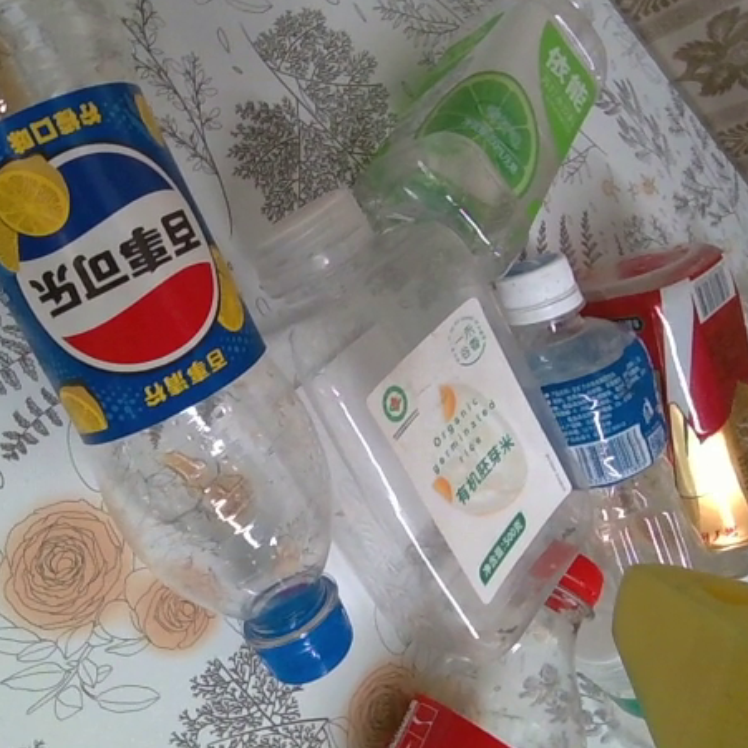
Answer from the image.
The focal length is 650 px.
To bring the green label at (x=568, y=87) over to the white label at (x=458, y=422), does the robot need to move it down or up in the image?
down
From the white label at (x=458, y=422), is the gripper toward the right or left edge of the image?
left
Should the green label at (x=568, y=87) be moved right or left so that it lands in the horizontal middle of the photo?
left
